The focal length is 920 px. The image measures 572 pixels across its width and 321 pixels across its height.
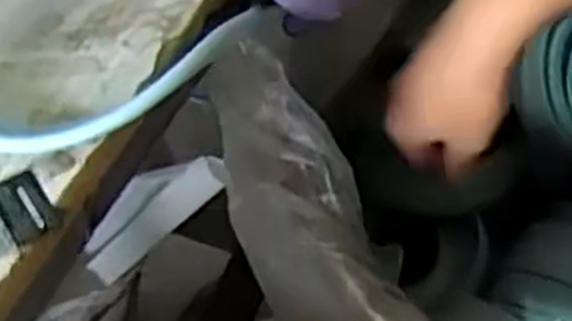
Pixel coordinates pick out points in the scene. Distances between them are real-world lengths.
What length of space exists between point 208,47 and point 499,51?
0.158m

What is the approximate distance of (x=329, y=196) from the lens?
0.531 m

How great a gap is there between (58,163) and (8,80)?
0.053m

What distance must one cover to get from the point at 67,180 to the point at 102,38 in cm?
8.3

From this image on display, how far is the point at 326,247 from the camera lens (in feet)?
1.671

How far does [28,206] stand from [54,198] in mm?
11

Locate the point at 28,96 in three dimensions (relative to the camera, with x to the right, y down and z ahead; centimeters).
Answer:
(-11.3, -2.8, 40.7)

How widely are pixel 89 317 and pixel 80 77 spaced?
0.327 m

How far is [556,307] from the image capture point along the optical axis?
28.60 inches

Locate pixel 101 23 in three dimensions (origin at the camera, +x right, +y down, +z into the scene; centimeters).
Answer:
(-8.7, -6.5, 43.4)

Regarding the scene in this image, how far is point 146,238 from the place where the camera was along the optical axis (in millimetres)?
674

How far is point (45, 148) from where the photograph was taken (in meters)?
0.375

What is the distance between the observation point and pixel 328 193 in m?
0.531

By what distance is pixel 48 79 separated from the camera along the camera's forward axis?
1.354 ft

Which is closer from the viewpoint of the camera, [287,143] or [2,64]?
[2,64]

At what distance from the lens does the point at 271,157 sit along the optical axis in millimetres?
536

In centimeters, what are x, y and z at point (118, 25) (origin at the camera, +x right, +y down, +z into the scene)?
(-7.9, -6.4, 43.3)

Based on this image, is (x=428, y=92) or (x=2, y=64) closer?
(x=2, y=64)

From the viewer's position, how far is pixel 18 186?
0.378m

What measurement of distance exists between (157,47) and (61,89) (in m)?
0.048
